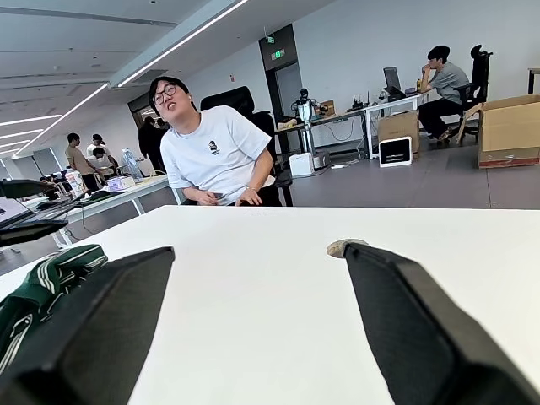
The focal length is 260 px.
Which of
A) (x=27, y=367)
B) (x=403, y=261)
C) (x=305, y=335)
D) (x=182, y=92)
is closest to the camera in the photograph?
(x=27, y=367)

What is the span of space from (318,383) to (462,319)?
0.158 meters

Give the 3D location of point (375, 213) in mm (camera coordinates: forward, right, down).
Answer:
(404, 169, -11)

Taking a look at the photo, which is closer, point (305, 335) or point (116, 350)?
point (116, 350)

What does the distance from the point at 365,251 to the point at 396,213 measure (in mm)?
342

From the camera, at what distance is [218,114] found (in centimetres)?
103.5

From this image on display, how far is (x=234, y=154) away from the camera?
1.047m

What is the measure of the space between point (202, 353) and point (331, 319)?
4.75 inches

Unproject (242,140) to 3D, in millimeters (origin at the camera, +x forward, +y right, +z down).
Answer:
(1035, -104, -323)

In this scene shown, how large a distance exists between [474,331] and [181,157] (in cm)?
113.1

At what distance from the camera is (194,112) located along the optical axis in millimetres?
1019

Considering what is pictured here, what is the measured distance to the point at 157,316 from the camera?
0.085 m

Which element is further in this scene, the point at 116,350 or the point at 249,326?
the point at 249,326

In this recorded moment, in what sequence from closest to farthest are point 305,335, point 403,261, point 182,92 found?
point 403,261 < point 305,335 < point 182,92

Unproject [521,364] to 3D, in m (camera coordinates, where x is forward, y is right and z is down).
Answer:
(0.159, 0.162, 0.093)

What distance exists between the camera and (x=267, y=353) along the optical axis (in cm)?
21.3

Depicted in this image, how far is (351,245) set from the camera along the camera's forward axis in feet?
0.317

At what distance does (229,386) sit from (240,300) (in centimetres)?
10.1

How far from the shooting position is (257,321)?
0.252 metres

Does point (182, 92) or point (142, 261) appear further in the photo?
point (182, 92)

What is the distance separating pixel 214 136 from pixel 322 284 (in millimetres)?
901

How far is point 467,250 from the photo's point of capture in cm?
26.7

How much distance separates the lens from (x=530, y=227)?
27.3 centimetres
